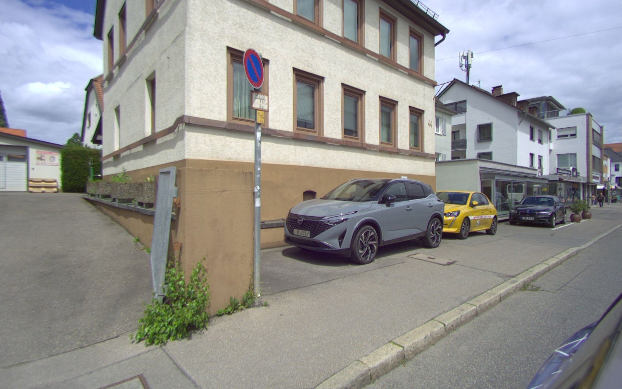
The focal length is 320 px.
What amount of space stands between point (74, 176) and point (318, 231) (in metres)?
19.0

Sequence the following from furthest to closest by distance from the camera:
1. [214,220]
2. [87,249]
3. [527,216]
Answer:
[527,216] > [87,249] > [214,220]

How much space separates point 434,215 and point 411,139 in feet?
16.1

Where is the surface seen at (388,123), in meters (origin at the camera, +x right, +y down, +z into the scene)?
(2.92, -2.30, 11.50)

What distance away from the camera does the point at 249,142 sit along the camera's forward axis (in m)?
7.33

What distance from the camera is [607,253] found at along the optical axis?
8.10 metres

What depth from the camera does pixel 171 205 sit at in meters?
3.31

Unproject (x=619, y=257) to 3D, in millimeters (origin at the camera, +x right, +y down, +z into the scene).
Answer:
(7320, 1504, 7535)

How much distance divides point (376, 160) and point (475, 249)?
405 centimetres

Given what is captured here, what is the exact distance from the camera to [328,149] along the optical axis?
29.5 feet

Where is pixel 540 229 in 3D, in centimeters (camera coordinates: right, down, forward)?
(950, 151, 1306)

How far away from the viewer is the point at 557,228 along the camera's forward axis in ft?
44.5

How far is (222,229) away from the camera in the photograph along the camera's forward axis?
3.57 m

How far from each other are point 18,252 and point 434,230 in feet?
27.2

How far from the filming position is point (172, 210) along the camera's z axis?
3524 millimetres

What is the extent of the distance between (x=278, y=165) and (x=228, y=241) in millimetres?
2168

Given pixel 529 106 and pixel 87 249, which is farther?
pixel 529 106

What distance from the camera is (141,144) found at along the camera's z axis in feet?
28.8

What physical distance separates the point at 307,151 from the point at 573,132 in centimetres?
4528

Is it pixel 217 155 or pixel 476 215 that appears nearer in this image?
pixel 217 155

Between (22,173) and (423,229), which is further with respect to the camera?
(22,173)

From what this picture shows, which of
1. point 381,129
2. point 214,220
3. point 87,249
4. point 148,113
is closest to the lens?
point 214,220

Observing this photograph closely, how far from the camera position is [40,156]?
18137 mm
